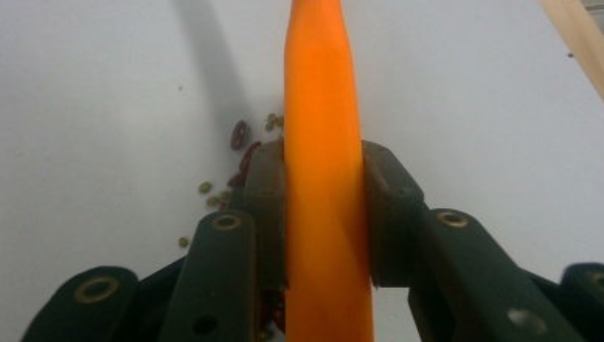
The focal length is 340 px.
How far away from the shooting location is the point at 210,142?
0.156m

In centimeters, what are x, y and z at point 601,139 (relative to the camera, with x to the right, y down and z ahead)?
(21.0, -2.2, 24.0)

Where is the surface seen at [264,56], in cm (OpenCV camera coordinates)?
(-2.0, -6.1, 18.0)

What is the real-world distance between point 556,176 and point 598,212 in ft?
0.115

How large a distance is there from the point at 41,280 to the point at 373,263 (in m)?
0.120

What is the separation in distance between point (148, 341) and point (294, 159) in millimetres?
51

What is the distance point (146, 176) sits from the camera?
0.468ft

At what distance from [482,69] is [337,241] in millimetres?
203

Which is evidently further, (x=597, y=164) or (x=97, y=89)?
(x=597, y=164)

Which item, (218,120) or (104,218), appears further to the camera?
(218,120)

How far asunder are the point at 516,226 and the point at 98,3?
0.250 meters

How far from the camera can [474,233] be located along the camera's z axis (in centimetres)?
6.8

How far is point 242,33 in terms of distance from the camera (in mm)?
181

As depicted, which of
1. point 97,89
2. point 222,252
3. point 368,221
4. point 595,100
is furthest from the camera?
point 595,100

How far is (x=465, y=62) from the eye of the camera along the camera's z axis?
225mm

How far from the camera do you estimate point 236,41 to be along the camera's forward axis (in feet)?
0.586

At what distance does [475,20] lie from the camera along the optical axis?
243 millimetres

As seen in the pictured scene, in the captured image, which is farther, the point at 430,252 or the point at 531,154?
the point at 531,154

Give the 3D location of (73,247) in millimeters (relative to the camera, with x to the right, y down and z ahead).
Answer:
(-87, 29, 126)

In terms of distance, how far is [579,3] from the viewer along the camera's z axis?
1.061 ft

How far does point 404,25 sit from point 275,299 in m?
0.186

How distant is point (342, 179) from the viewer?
8.5 centimetres

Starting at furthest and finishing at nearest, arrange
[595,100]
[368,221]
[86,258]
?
[595,100] > [86,258] > [368,221]
